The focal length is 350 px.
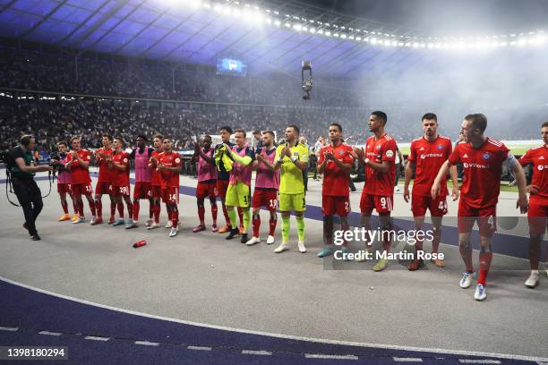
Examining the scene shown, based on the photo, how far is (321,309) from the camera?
11.9 ft

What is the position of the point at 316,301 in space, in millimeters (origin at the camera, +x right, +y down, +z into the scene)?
(464, 1304, 3805)

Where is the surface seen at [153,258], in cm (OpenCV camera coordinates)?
(-188, 119, 544)

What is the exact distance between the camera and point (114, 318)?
351cm

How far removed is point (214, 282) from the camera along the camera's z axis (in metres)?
4.44

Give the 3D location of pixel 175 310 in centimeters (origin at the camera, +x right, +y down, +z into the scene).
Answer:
(-103, 135, 365)

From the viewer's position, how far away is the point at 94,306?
12.4 feet

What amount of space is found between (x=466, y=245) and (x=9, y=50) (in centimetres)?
3945

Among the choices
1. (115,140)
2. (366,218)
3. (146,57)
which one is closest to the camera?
(366,218)

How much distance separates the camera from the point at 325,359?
110 inches

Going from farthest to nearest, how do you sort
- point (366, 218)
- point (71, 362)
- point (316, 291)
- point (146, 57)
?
point (146, 57) → point (366, 218) → point (316, 291) → point (71, 362)

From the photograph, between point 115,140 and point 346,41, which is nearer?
point 115,140

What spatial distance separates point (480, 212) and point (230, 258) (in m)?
3.45

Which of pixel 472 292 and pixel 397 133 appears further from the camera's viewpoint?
pixel 397 133

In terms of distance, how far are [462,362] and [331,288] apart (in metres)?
1.67

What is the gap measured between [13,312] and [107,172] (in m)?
4.64

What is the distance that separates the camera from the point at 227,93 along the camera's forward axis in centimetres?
4384

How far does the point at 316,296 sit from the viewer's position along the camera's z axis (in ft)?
12.9

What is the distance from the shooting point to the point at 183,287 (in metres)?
4.28

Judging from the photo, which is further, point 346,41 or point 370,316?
point 346,41

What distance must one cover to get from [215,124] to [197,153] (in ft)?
109

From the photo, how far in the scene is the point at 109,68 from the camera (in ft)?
120

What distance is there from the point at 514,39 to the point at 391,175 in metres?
43.4
